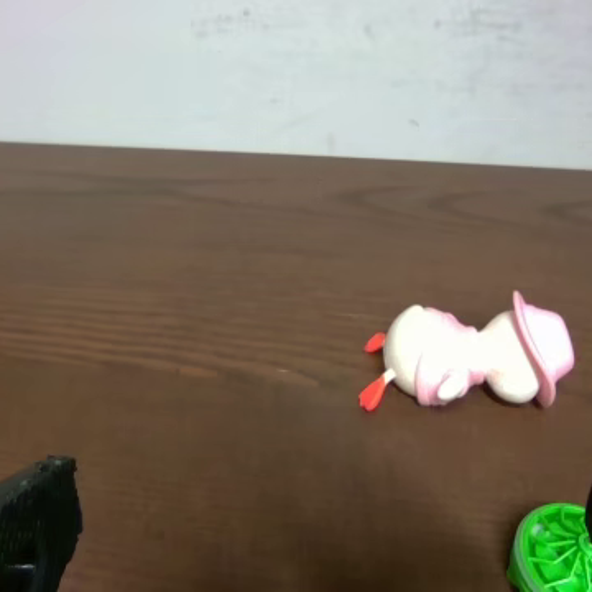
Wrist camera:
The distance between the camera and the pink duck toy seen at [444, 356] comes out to 29.8cm.
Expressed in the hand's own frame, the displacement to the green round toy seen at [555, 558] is 9.5cm right, 12.1cm down and 7.8cm forward.
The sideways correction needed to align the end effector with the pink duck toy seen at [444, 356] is 6.6cm right.
